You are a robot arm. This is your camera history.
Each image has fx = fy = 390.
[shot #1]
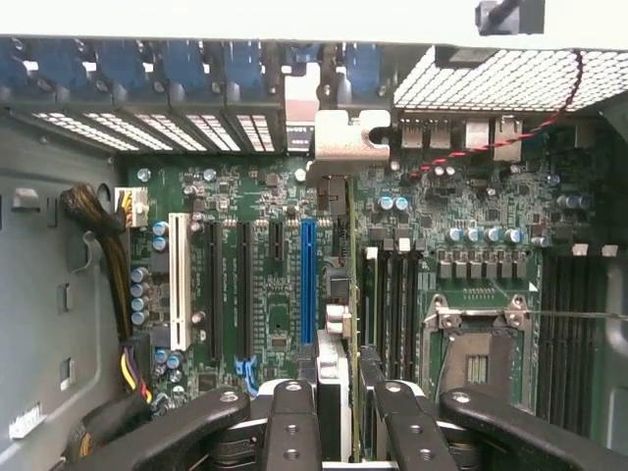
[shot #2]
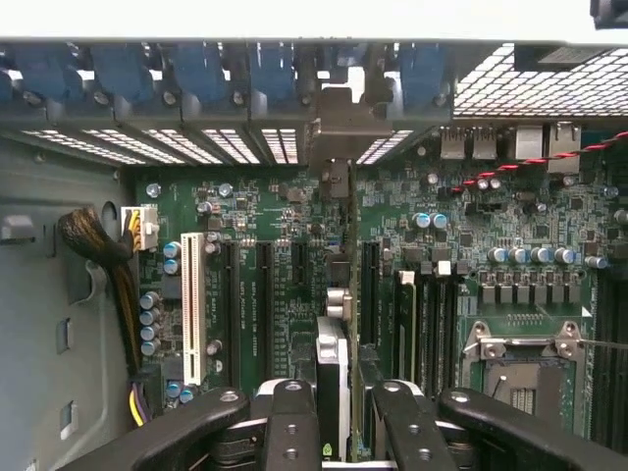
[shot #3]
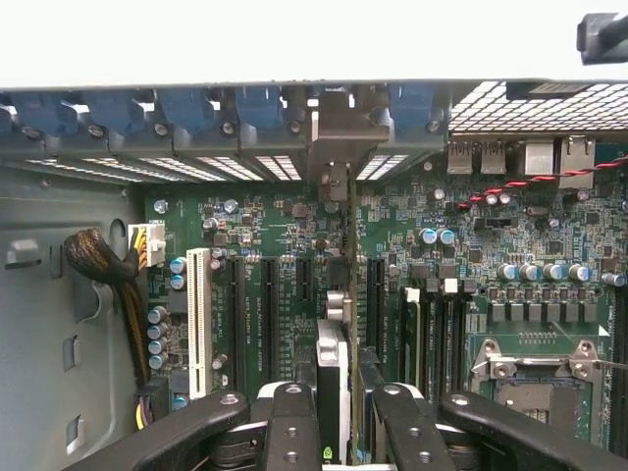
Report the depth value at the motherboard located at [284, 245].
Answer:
22.7 centimetres, roughly.
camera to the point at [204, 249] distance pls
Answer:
It's about 21.9 centimetres away.
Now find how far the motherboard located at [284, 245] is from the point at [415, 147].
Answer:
It comes to 12.4 centimetres.
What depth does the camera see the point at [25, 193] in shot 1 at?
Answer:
Around 16.1 centimetres.
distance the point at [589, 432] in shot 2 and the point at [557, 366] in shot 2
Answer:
It's about 4.8 centimetres.
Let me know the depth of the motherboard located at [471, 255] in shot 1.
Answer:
Estimated at 25.9 centimetres.
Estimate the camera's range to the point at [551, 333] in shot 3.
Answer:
22.4 centimetres or so.
